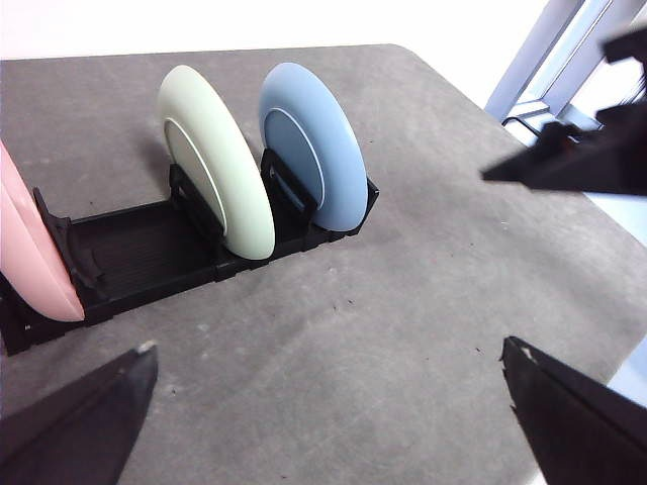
Looking through the wrist camera, the vertical separation between the gripper's forward line and the blue plate seen at <306, 128> is 2 centimeters up.
From the end effector fingertips to the black rack seen at <128, 258> it is 41 centimeters.
From the lens, the pink plate seen at <32, 267> is about 29 centimeters away.
The off-center distance of the pink plate seen at <32, 267> from the gripper centerline is 19 centimeters to the left.
Relative to the gripper, the blue plate seen at <306, 128> is on the left.
Counting only the direction the gripper points, the blue plate seen at <306, 128> is ahead of the jaw tips by 35 centimeters.
